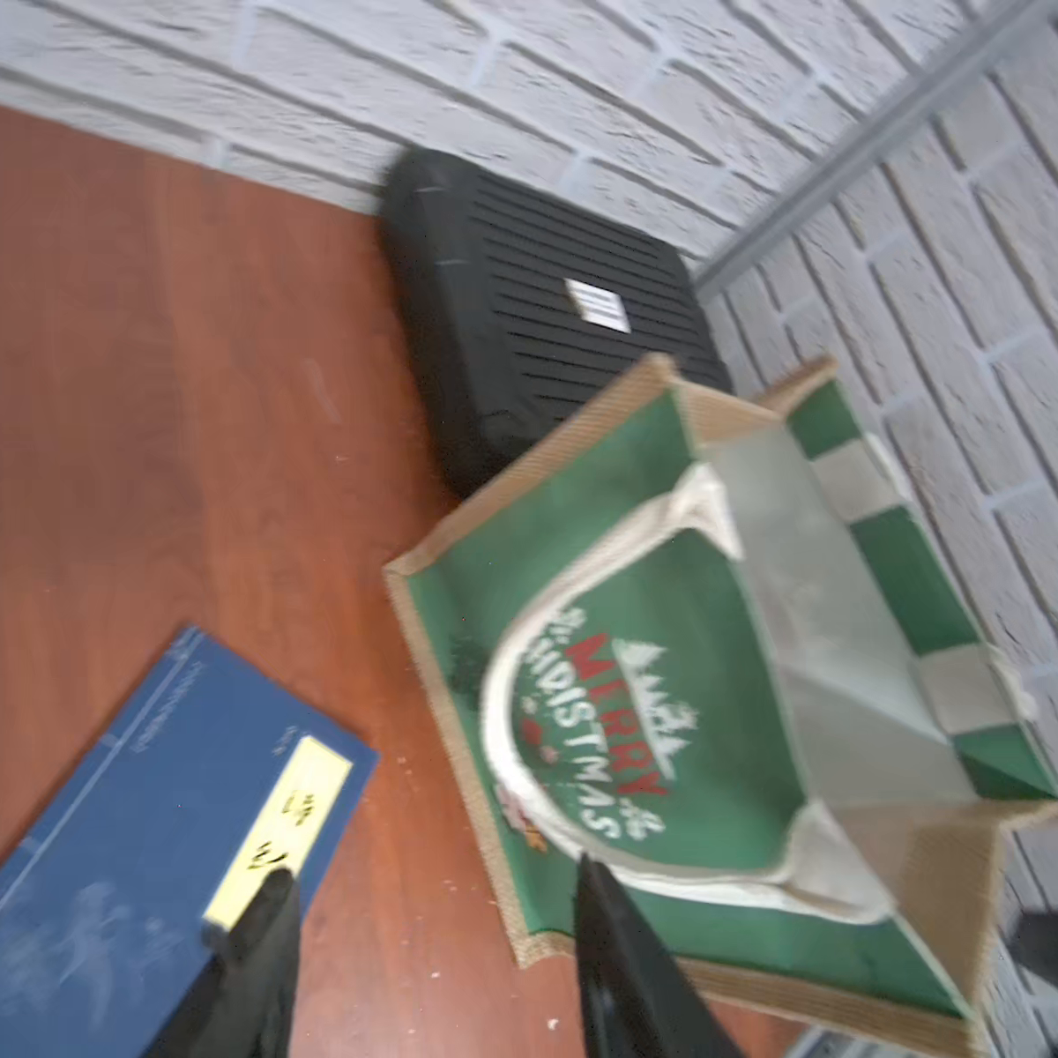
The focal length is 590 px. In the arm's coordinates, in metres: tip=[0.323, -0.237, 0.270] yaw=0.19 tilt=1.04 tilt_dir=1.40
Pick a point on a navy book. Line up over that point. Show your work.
Navy book: at (217, 784)
Spot straight below the gripper: (178, 867)
Gap right in the image ~ 0.012 m
Gap up in the image ~ 0.036 m
Image right, in the arm's axes = (cos(yaw), sin(yaw)) = (cos(0.19), sin(0.19)) = (0.982, 0.189)
Image up, in the arm's axes = (-sin(yaw), cos(yaw)) = (-0.189, 0.982)
Move = gap right * image right + gap up * image up = 0.012 * (0.982, 0.189) + 0.036 * (-0.189, 0.982) = (0.005, 0.038) m
New position = tip + move = (0.323, -0.237) + (0.005, 0.038) = (0.328, -0.199) m
Distance to move = sqrt(0.005**2 + 0.038**2) = 0.038 m
Lined up before the move (within 0.02 m)? 0.038 >= 0.02, so no
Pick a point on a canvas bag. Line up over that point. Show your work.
Canvas bag: at (728, 703)
Spot straight below the gripper: (178, 867)
Gap right in the image ~ 0.170 m
Gap up in the image ~ 0.056 m
Image right, in the arm's axes = (cos(yaw), sin(yaw)) = (cos(0.19), sin(0.19)) = (0.982, 0.189)
Image up, in the arm's axes = (-sin(yaw), cos(yaw)) = (-0.189, 0.982)
Move = gap right * image right + gap up * image up = 0.170 * (0.982, 0.189) + 0.056 * (-0.189, 0.982) = (0.156, 0.087) m
New position = tip + move = (0.323, -0.237) + (0.156, 0.087) = (0.479, -0.150) m
Distance to move = sqrt(0.156**2 + 0.087**2) = 0.179 m
Lined up before the move (within 0.02 m)? 0.179 >= 0.02, so no
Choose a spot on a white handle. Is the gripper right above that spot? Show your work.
White handle: at (816, 883)
Spot straight below the gripper: (178, 867)
Gap right in the image ~ 0.185 m
Gap up in the image ~ -0.005 m
Image right, in the arm's axes = (cos(yaw), sin(yaw)) = (cos(0.19), sin(0.19)) = (0.982, 0.189)
Image up, in the arm's axes = (-sin(yaw), cos(yaw)) = (-0.189, 0.982)
Move = gap right * image right + gap up * image up = 0.185 * (0.982, 0.189) + (-0.005) * (-0.189, 0.982) = (0.183, 0.030) m
New position = tip + move = (0.323, -0.237) + (0.183, 0.030) = (0.506, -0.207) m
Distance to move = sqrt(0.183**2 + 0.030**2) = 0.185 m
Lined up (within 0.02 m)? 0.185 >= 0.02, so no
